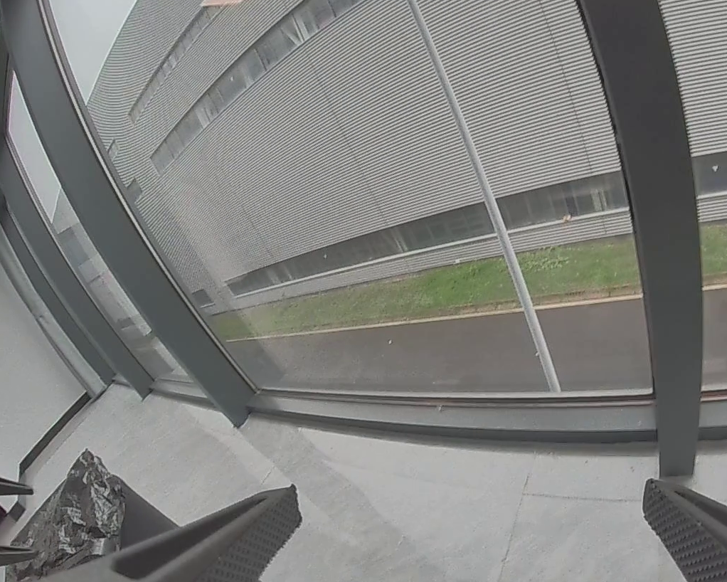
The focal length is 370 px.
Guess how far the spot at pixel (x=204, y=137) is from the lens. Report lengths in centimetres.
Roughly 78cm from the viewpoint.
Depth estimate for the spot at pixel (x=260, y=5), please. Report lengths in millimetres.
Looks like 546mm.
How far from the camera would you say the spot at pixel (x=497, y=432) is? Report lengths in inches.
Close to 28in.
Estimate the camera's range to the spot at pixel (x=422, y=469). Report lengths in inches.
About 30in.
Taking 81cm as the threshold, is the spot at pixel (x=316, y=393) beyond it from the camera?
yes
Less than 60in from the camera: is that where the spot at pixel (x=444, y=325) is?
yes
